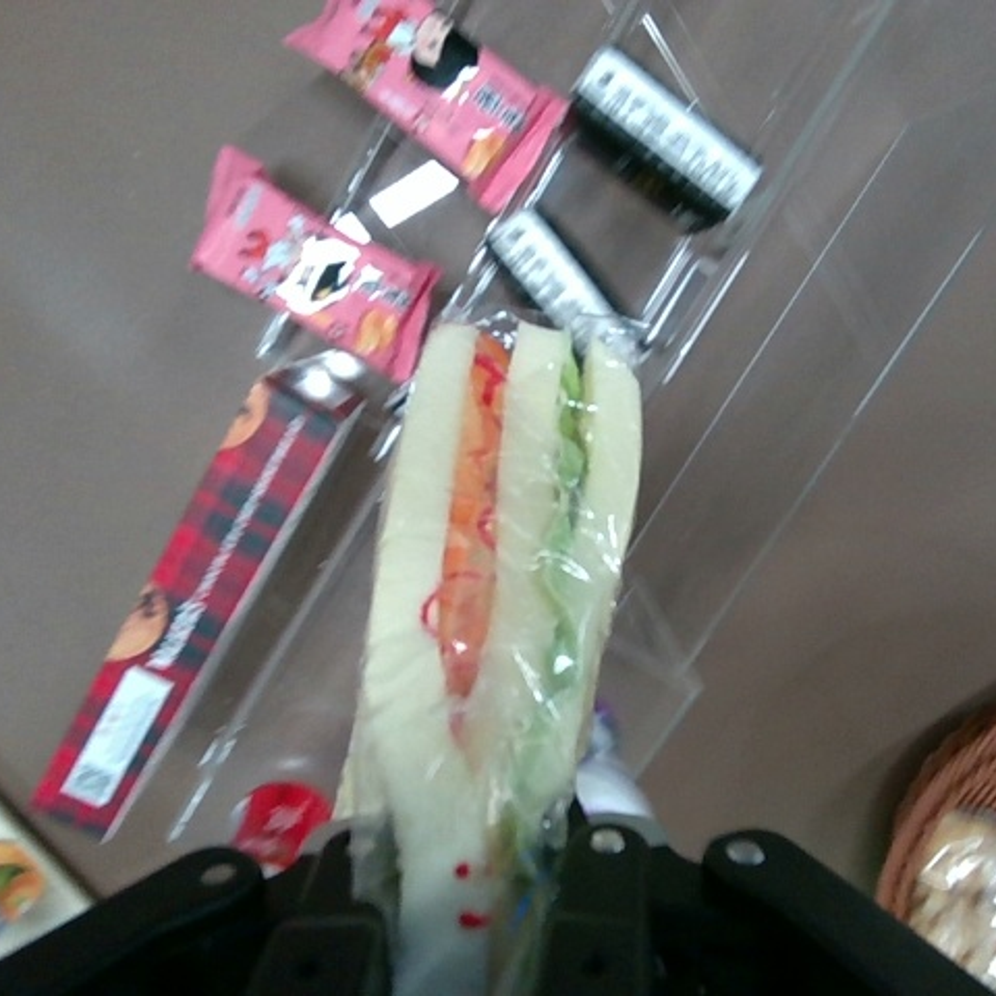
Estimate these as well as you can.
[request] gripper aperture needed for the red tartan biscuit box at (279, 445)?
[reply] About 3.9 centimeters across.
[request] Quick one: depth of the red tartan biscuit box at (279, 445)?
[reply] It's 34.1 centimeters away.
